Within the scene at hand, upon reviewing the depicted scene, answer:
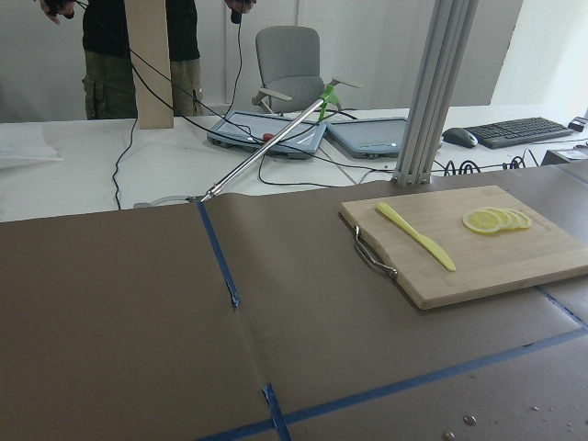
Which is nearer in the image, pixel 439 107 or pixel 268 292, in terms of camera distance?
pixel 268 292

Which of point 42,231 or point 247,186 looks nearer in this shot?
point 42,231

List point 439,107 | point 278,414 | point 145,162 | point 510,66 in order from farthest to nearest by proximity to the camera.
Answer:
1. point 510,66
2. point 145,162
3. point 439,107
4. point 278,414

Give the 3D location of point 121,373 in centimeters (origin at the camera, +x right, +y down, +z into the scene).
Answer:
(-16.6, 14.4, 40.9)

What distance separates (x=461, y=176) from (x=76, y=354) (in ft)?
2.40

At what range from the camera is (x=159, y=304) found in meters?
0.49

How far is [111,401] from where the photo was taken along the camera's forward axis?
15.10 inches

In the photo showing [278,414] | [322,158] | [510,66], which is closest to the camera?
[278,414]

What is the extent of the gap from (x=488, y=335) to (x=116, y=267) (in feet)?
1.50

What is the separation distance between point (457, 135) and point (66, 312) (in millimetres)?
1186

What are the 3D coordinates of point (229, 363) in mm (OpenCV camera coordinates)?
(-66, 141, 430)

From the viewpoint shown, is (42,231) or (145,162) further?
(145,162)

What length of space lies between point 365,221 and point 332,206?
0.265 feet

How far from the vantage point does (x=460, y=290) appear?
53.2cm

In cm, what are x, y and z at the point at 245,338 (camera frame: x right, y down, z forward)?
(-5.2, 12.4, 46.0)

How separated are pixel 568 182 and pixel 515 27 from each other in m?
1.78

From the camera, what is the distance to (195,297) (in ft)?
1.66

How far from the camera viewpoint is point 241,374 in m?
0.42

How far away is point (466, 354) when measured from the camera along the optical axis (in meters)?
0.47

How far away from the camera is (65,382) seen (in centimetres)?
39.5

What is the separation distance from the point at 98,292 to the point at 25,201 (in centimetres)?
46.8

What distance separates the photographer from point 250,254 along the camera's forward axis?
58.5 centimetres

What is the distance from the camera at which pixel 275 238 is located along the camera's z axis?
2.038 feet
